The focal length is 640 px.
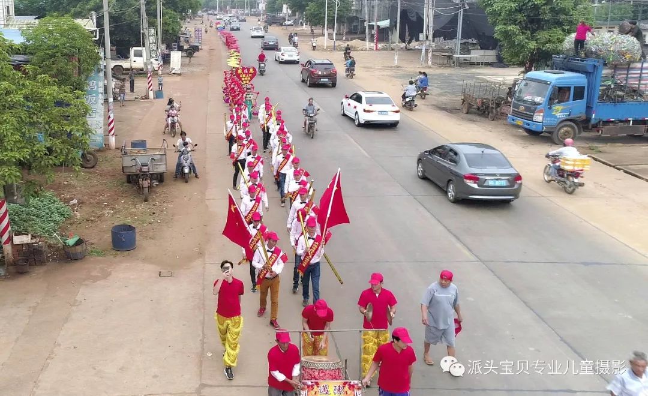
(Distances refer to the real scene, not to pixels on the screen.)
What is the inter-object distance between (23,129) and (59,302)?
9.90 ft

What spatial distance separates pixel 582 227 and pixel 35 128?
11837mm

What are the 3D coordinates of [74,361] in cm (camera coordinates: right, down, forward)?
(-342, 224, 881)

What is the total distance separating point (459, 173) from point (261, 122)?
29.1 feet

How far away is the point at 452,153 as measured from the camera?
16.8m

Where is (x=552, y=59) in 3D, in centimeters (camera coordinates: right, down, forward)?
(927, -562, 2609)

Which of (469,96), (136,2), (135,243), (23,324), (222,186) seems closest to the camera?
(23,324)

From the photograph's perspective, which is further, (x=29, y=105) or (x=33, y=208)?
(x=33, y=208)

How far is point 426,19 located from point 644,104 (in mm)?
28091

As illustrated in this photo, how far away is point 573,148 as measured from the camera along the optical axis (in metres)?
17.6

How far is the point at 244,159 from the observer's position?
16719 millimetres

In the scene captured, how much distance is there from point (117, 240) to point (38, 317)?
3.03m

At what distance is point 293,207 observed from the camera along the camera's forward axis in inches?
455

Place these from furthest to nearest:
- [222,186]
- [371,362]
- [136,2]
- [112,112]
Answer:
1. [136,2]
2. [112,112]
3. [222,186]
4. [371,362]

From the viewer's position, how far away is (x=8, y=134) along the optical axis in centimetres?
1062

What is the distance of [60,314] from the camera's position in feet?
33.5

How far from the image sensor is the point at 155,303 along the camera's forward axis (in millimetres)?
10703

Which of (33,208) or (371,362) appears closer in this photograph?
(371,362)

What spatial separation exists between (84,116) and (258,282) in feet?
19.7

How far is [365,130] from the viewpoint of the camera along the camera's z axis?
25906 mm

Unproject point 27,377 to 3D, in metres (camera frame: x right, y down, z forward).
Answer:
(-3.88, 2.34, 8.43)

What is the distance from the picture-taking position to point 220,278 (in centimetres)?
1179

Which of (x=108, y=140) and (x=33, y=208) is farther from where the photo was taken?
(x=108, y=140)
